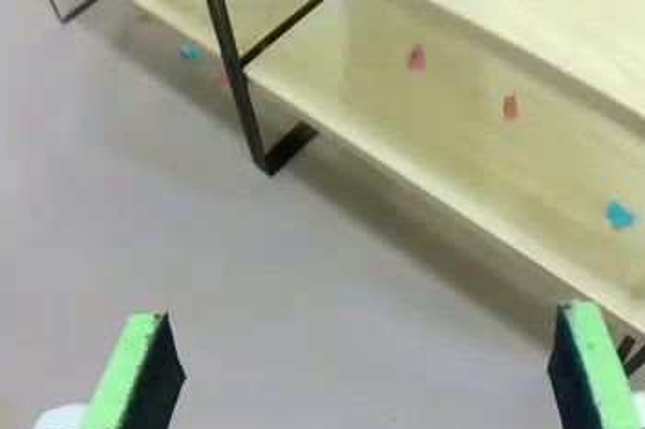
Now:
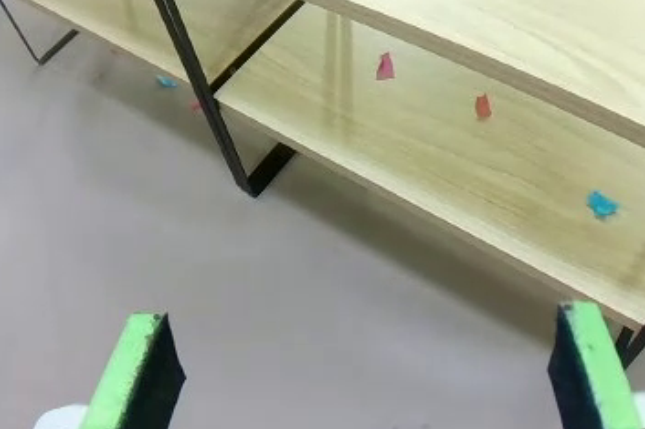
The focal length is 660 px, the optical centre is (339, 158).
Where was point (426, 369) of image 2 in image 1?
[428, 362]
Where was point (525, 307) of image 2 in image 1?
[531, 310]
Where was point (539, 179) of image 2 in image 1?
[561, 184]
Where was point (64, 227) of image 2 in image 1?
[75, 188]
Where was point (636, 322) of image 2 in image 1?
[643, 333]
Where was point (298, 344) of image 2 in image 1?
[302, 325]
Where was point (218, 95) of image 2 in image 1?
[247, 70]
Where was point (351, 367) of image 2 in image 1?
[353, 354]
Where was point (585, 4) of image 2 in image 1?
[632, 15]
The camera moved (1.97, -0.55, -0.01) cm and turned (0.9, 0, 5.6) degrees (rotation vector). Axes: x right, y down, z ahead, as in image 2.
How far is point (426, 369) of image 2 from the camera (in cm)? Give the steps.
In image 1: (428, 362)
Lens distortion: too large to triangulate
Depth by eye ~ 56.5 cm
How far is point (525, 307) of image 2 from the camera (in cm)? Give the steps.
In image 1: (531, 310)
Lens distortion: too large to triangulate
Depth by eye ~ 58.5 cm
